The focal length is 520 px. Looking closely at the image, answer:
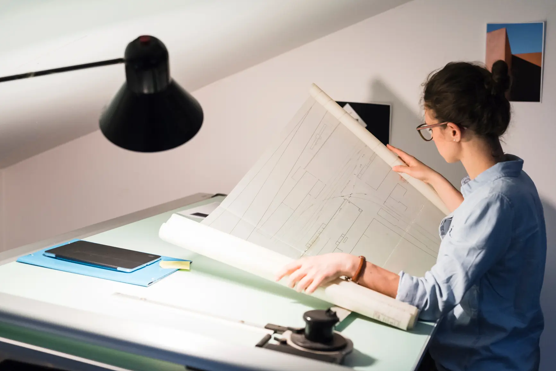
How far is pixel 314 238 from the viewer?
4.50 ft

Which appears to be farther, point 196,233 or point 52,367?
point 196,233

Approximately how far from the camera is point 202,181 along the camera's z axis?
242 centimetres

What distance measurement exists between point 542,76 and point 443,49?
369mm

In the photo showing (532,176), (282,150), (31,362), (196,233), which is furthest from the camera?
(532,176)

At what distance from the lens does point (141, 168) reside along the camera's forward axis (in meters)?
2.47

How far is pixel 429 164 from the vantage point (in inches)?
82.5

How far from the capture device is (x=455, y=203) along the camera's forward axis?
1.52 m

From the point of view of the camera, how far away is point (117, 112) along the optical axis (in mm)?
749

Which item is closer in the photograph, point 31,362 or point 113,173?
point 31,362

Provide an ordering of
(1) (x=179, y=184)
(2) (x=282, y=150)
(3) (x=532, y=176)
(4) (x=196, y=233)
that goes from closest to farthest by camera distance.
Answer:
(4) (x=196, y=233) < (2) (x=282, y=150) < (3) (x=532, y=176) < (1) (x=179, y=184)

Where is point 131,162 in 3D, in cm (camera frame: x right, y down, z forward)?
(-70, -11, 246)

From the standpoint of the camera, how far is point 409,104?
2.08 meters

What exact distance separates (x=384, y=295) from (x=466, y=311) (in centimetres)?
24

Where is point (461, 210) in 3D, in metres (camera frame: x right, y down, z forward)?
(0.42, 0.06, 1.18)

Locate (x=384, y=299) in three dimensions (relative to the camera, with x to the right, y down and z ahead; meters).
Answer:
(0.22, 0.24, 1.06)

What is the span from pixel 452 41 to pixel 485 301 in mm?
1168

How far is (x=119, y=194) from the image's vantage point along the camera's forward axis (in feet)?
8.24

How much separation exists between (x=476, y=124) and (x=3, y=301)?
109cm

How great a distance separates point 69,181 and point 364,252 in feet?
5.61

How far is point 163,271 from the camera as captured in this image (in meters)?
1.28

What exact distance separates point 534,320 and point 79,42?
119cm
